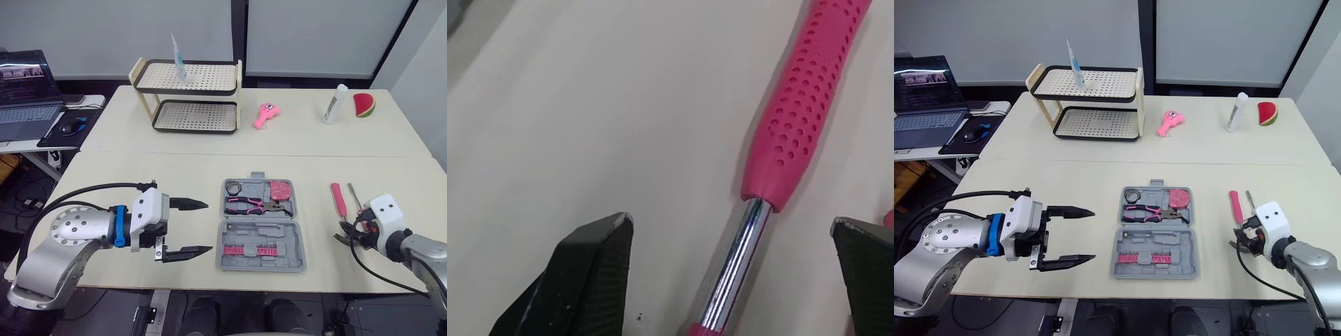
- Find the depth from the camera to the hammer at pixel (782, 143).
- 135 mm.
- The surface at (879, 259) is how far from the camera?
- 75 mm.
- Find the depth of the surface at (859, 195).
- 139 mm.
